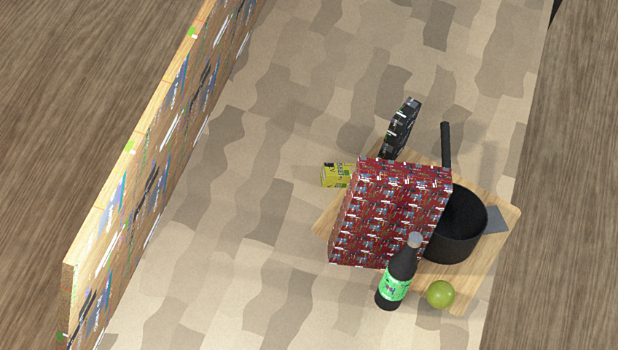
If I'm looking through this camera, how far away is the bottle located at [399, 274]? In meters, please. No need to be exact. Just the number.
2.5

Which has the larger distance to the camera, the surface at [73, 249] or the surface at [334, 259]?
surface at [334, 259]

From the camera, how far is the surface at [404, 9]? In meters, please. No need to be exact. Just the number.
3.2

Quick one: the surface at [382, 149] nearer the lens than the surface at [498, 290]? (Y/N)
Y

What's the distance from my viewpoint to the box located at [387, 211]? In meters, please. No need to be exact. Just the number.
2.5

